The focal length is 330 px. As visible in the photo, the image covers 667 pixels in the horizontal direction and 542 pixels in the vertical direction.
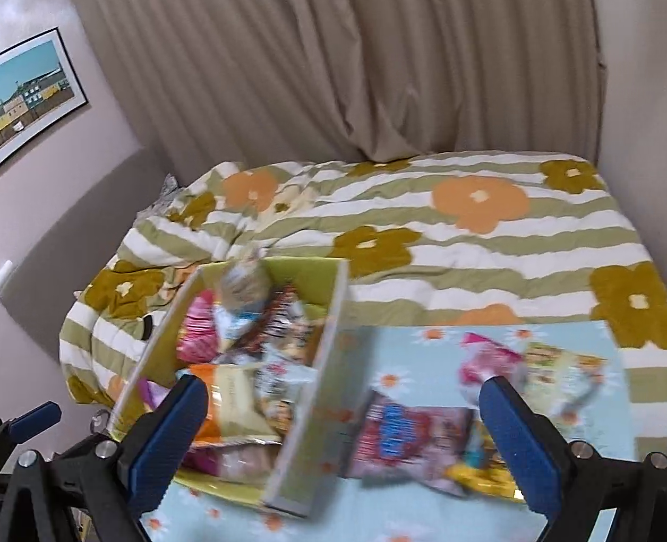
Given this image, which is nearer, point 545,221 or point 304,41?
point 545,221

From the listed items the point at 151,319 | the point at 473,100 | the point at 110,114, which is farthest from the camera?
the point at 110,114

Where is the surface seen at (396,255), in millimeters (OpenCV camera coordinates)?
(161, -41, 819)

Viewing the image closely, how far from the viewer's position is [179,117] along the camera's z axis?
1340 millimetres

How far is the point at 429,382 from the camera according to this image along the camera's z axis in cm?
38.7

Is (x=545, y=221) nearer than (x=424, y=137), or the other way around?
(x=545, y=221)

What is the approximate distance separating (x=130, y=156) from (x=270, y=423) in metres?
1.57

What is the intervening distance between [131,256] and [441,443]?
1127 millimetres

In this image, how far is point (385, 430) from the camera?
0.30 meters

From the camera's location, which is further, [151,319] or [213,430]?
[151,319]

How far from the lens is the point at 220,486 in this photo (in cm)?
27.0

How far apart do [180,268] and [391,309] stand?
0.76 metres

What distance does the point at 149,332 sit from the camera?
89.8 cm

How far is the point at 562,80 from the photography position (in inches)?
34.31

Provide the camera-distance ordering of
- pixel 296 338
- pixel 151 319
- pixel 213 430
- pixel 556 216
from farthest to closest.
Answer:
1. pixel 151 319
2. pixel 556 216
3. pixel 296 338
4. pixel 213 430

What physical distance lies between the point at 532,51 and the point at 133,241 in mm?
1646

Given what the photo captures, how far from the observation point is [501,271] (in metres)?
0.70

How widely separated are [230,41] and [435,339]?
1.38 metres

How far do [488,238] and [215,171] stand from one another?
109.0 centimetres

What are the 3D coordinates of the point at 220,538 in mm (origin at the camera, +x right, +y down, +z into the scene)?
(-147, 335, 289)

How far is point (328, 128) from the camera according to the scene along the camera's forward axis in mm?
1351

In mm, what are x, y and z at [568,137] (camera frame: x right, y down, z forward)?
(977, -576, 1018)

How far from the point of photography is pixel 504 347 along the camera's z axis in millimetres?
375
